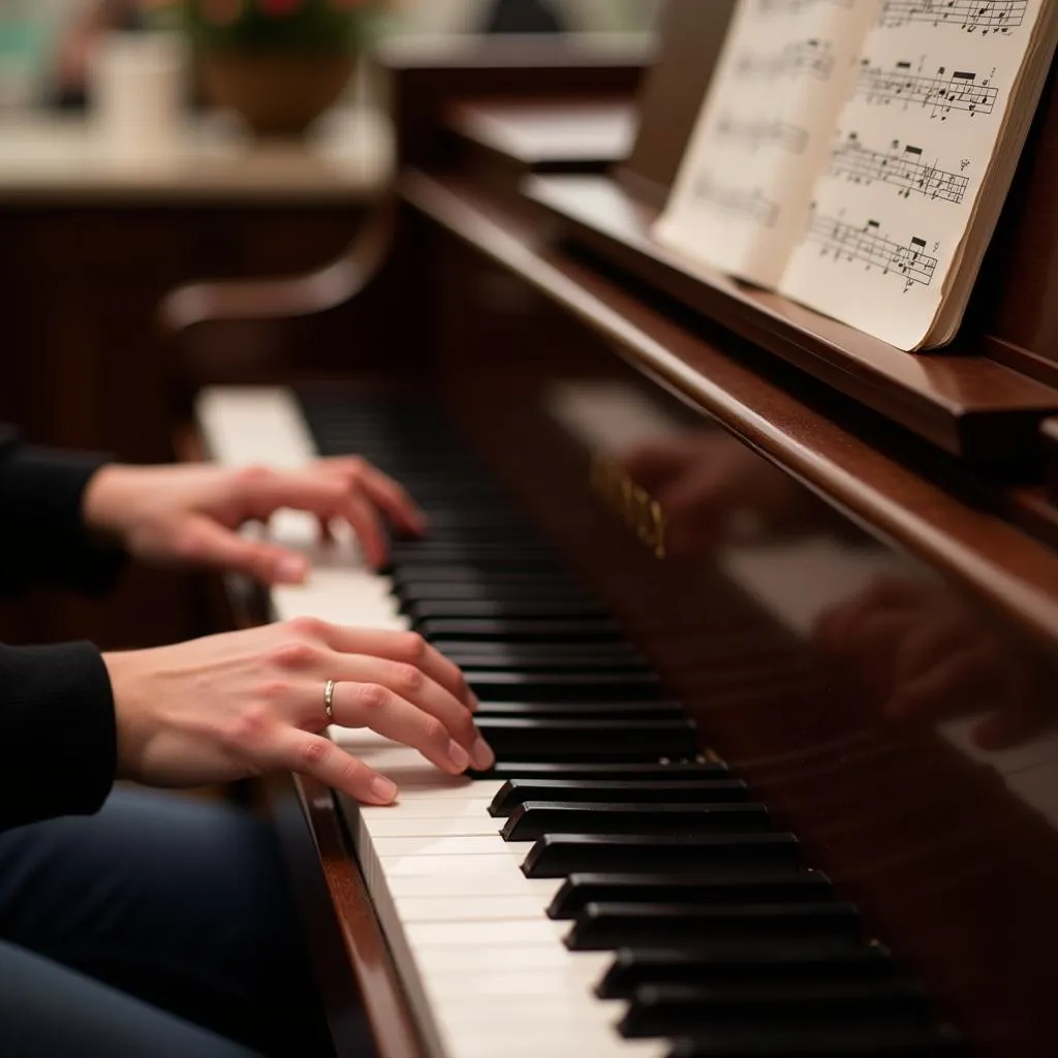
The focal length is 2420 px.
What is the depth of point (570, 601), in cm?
97.0
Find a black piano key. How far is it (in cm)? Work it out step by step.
Pixel: (775, 1006)
Edges: (626, 1010), (925, 1002)
Size in pixels = √((925 - 626)² + (1010 - 1002)²) = 299 px
Physical size ≈ 8.2 cm
Distance = focal length · physical size / size in pixels = 2420 · 8.2 / 299 = 66.4 cm
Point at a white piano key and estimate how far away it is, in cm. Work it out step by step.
Pixel: (503, 960)
Edges: (416, 960), (612, 962)
Size in pixels = √((612 - 416)² + (962 - 960)²) = 196 px
Physical size ≈ 5.5 cm
Distance = focal length · physical size / size in pixels = 2420 · 5.5 / 196 = 67.9 cm
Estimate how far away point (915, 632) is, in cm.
69.1
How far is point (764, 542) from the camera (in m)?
0.794
